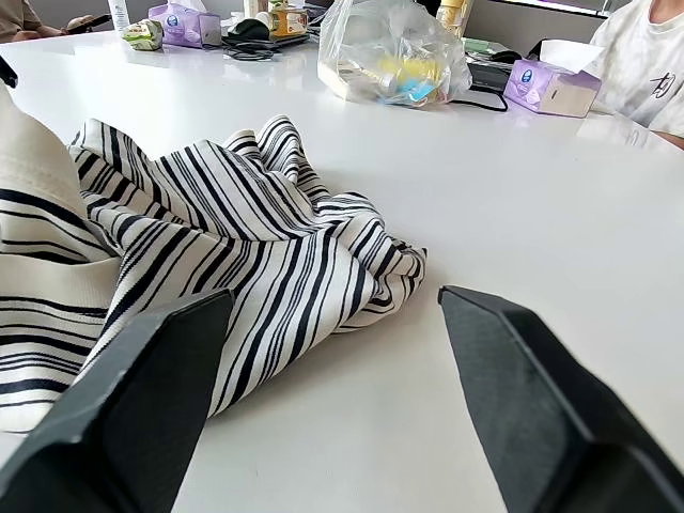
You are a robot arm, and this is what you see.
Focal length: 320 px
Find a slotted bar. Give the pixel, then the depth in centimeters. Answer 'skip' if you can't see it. skip
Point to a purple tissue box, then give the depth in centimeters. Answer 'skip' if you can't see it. <550, 89>, 53.6 centimeters
